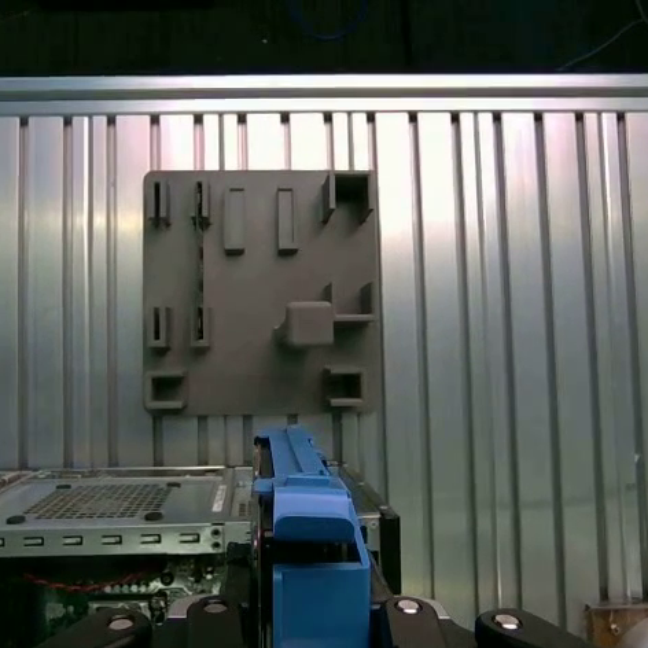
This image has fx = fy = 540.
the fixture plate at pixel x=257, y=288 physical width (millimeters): 204
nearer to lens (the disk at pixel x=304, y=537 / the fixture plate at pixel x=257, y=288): disk
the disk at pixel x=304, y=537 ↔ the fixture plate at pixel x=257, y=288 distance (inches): 14.6
